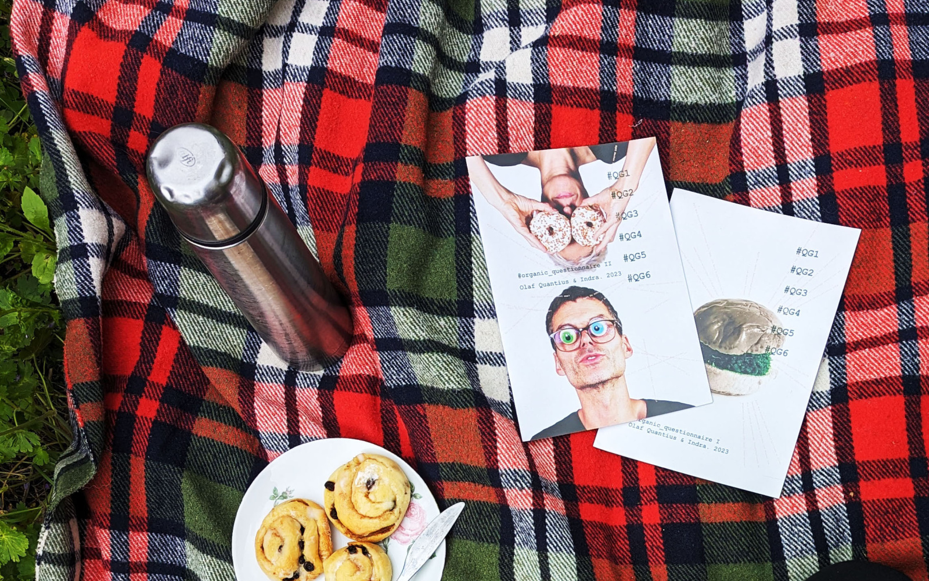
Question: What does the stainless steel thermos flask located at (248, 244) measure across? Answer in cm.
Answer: Approximately 6.0 cm

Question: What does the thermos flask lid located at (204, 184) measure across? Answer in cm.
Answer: Approximately 7.8 cm

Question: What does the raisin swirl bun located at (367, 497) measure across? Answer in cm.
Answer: Approximately 6.6 cm

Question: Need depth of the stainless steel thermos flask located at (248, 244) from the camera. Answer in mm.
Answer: Approximately 581 mm

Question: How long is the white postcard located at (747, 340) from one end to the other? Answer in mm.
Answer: Approximately 214 mm

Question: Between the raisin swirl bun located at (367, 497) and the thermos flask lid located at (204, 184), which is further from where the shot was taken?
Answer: The raisin swirl bun

